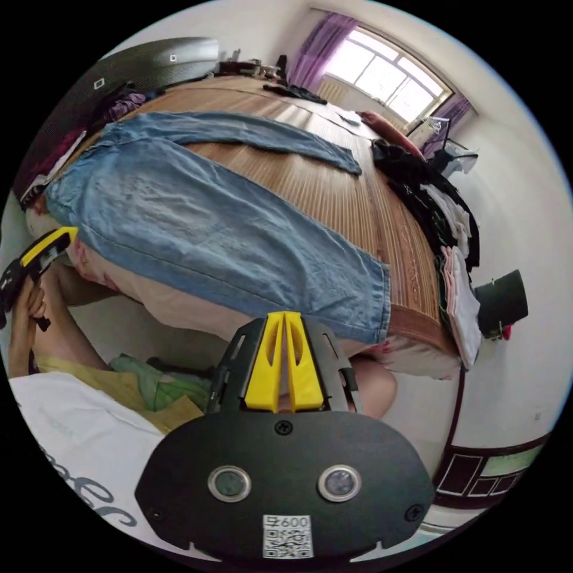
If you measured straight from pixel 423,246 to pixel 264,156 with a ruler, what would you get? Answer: roughly 24.7 inches
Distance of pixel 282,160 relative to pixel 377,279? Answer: Approximately 17.4 inches.
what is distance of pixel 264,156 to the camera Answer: Roughly 16.1 inches from the viewpoint.
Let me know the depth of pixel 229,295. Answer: 10.9 inches.
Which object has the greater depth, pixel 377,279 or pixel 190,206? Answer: Pixel 377,279 is deeper.
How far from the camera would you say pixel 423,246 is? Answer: Depth: 19.1 inches.
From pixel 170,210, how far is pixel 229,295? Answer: About 8.5 inches, straight-line.
